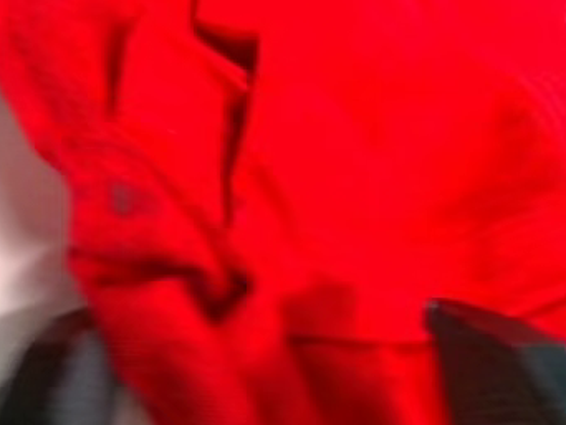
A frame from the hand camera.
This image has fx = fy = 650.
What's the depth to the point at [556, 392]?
6.8 cm
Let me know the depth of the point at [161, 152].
9.8 cm
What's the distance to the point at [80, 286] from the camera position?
8.3 cm
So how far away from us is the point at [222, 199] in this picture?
10.3 cm
